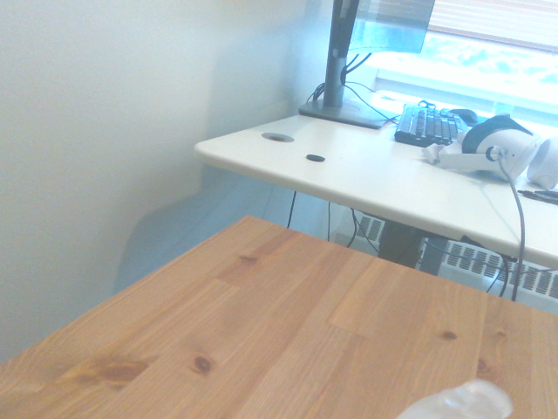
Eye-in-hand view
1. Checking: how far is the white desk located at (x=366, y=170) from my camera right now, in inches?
40.6 in
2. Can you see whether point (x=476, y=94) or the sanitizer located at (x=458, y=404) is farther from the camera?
point (x=476, y=94)
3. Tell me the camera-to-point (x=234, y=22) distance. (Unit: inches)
44.5 in
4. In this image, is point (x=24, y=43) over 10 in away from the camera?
yes
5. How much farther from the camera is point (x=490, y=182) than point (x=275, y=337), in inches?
22.5 in
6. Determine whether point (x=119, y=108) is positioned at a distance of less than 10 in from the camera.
no
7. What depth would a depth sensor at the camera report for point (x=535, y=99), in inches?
88.5 in
